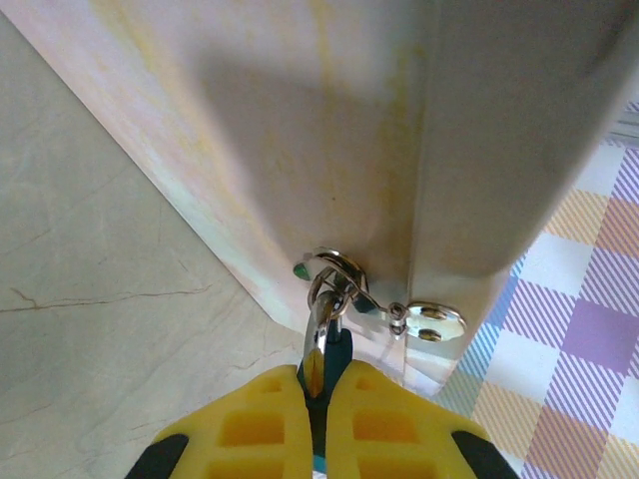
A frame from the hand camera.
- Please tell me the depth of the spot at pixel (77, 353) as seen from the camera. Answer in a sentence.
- I'd estimate 0.098 meters.
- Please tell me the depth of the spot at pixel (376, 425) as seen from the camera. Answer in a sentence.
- I'd estimate 0.070 meters.
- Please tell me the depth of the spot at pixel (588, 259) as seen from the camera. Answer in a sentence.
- I'd estimate 0.625 meters.
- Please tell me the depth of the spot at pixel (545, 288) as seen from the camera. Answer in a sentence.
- I'd estimate 0.633 meters.
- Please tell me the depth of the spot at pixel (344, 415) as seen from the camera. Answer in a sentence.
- I'd estimate 0.067 meters.
